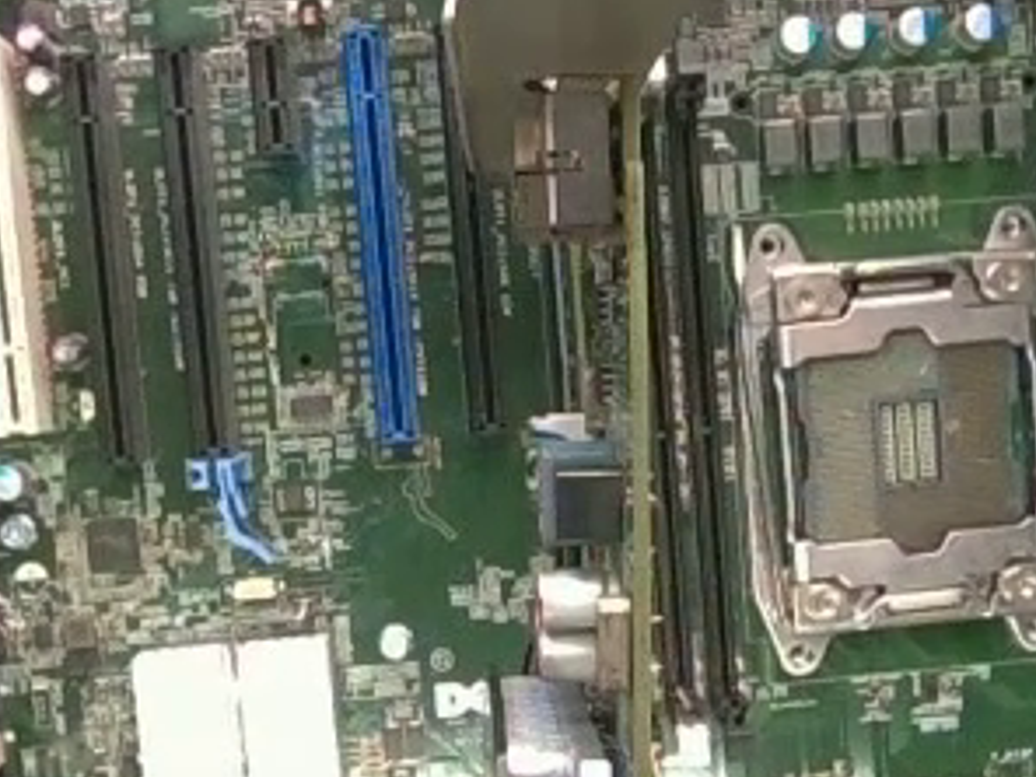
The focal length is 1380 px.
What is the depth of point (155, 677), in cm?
31.0
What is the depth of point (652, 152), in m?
0.307
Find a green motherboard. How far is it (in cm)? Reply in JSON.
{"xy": [246, 596], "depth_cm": 31.3}
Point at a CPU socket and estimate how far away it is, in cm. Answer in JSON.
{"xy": [908, 484], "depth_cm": 31.5}
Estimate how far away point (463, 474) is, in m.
0.313
